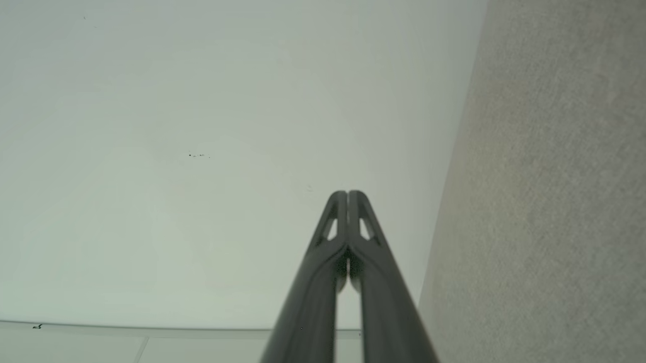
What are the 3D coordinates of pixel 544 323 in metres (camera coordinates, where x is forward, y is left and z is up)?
(0.201, -0.156, -0.101)

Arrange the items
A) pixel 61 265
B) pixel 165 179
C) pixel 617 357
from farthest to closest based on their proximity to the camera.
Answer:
1. pixel 61 265
2. pixel 165 179
3. pixel 617 357

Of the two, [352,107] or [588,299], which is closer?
[588,299]

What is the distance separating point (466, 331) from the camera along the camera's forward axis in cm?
33.8

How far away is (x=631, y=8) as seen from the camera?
0.135 meters

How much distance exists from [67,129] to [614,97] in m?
0.941

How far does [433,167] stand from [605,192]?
0.532m

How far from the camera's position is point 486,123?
0.299 metres

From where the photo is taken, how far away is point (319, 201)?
0.763 m

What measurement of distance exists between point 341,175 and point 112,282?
888mm

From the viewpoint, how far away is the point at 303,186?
74.3 cm

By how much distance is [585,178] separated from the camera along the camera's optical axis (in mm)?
166

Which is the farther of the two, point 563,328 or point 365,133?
point 365,133

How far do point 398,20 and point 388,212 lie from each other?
433mm

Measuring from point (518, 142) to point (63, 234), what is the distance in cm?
117.4

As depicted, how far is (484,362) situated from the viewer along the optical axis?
0.291 meters

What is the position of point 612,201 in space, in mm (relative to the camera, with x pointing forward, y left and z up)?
(147, -153, -11)

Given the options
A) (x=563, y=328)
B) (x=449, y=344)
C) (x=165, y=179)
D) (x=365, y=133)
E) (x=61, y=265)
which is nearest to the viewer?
(x=563, y=328)

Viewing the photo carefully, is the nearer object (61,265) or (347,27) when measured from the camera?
(347,27)

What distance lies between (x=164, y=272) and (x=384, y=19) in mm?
950

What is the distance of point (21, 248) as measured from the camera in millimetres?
994

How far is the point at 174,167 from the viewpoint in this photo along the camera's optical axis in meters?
0.753

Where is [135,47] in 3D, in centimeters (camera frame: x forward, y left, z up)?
(59.9, 35.6, 25.6)
